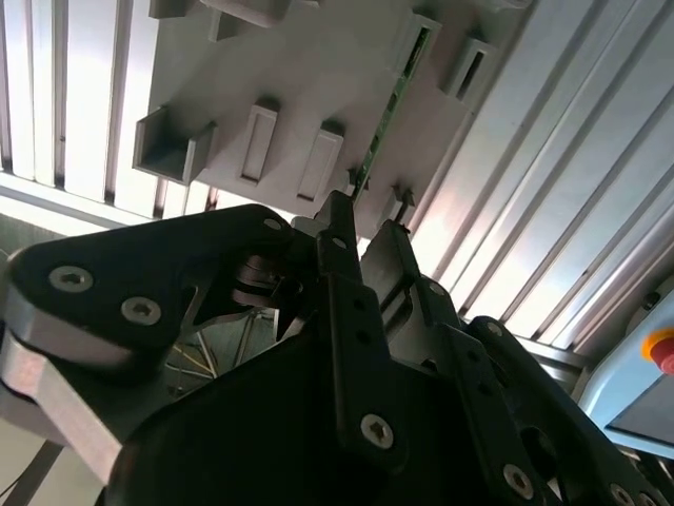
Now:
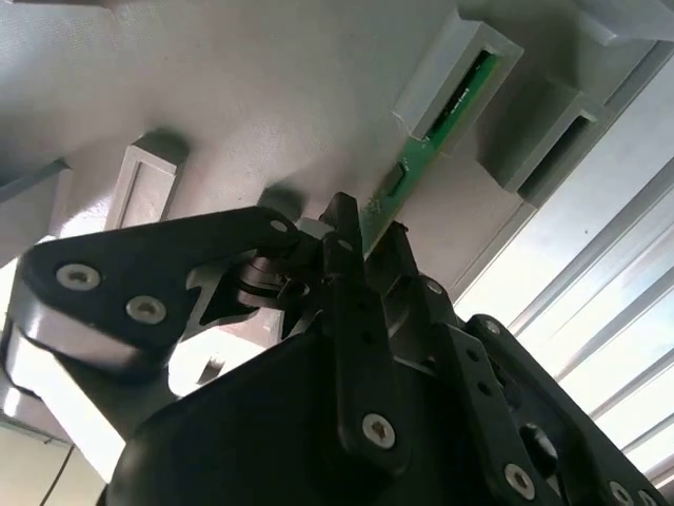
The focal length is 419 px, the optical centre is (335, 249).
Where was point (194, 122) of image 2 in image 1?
[281, 89]
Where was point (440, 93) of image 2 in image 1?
[405, 51]
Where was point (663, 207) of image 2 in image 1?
[556, 101]
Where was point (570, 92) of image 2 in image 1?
[471, 40]
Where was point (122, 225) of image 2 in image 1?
[246, 152]
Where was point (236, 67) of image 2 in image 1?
[301, 56]
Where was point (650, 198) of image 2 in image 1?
[547, 96]
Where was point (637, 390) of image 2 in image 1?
[577, 233]
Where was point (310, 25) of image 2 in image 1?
[336, 28]
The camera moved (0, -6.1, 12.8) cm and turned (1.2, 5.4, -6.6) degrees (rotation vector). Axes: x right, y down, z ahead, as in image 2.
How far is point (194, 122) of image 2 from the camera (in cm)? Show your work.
In image 1: (281, 89)
Lens distortion: small
Corrected for the turn = (281, 89) rotated by (-1.2, -5.4, 6.6) degrees = (259, 89)
Shift in x = 259 − 194 = 65 px
Pixels from centre = 259 − 335 = -76 px
Depth = (focal length × move right − pixels from centre × move ahead) ÷ shift = (419 × 0 − (-76) × 12.8) ÷ 65 = (0 − (-972.8)) ÷ 65 = 972.8 ÷ 65 = 15.0 cm
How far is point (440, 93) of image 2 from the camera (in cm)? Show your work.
In image 1: (405, 51)
Lens distortion: small
Corrected for the turn = (405, 51) rotated by (-1.2, -5.4, 6.6) degrees = (386, 71)
Shift in x = 386 − 440 = -54 px
Pixels from centre = 386 − 335 = 51 px
Depth = (focal length × move right − pixels from centre × move ahead) ÷ shift = (419 × 0 − 51 × 12.8) ÷ (-54) = (0 − 652.8) ÷ (-54) = -652.8 ÷ (-54) = 12.1 cm
